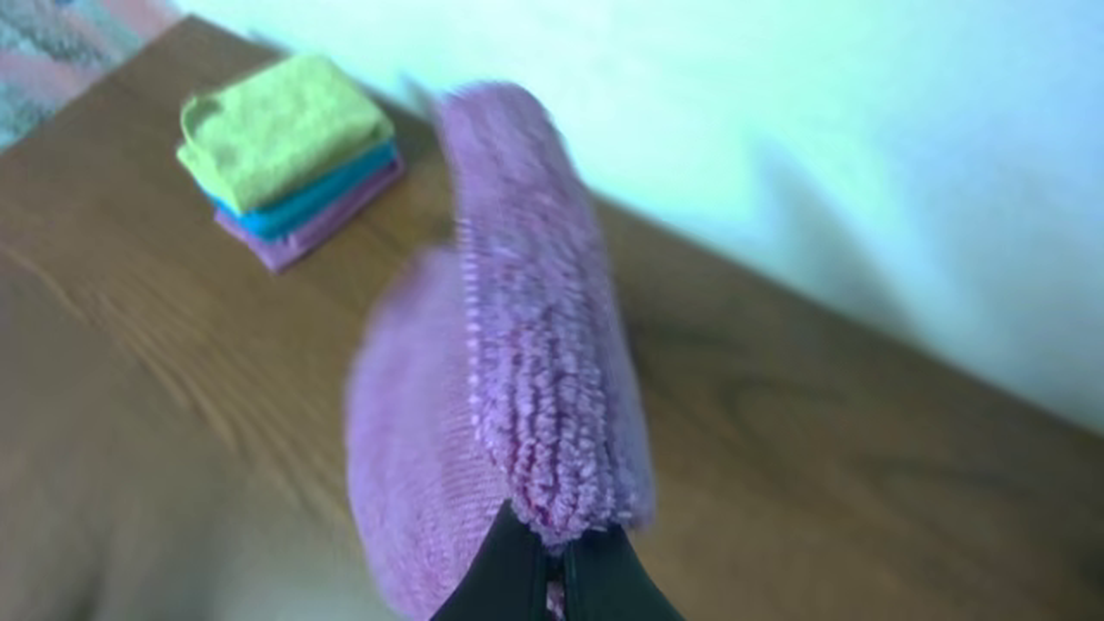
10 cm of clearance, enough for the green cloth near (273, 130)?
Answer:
no
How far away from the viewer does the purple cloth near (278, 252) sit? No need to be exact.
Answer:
Roughly 50 cm.
